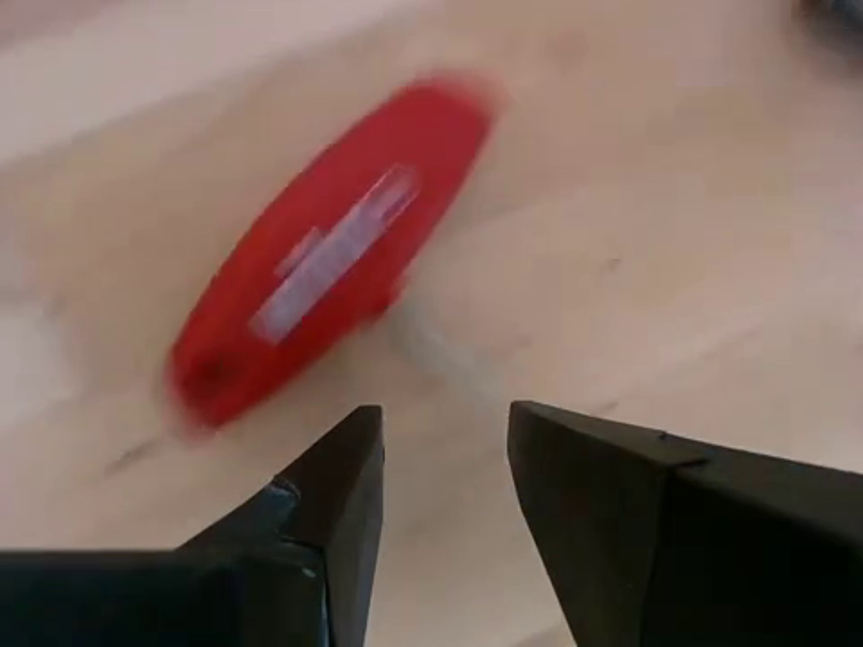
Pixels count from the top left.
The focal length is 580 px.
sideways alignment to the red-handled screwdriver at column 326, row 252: Left by 0.8 inches
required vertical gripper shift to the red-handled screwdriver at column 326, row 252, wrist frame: Up by 1.3 inches
